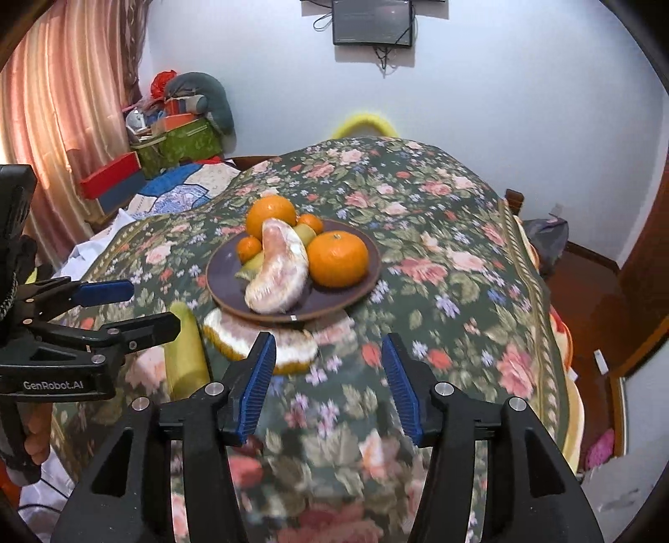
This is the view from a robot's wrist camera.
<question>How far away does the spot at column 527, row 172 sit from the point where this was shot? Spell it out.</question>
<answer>one hundred four centimetres</answer>
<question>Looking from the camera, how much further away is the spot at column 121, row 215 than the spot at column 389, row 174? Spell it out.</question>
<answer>twelve centimetres</answer>
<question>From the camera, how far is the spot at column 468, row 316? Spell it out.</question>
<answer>twenty-three centimetres</answer>
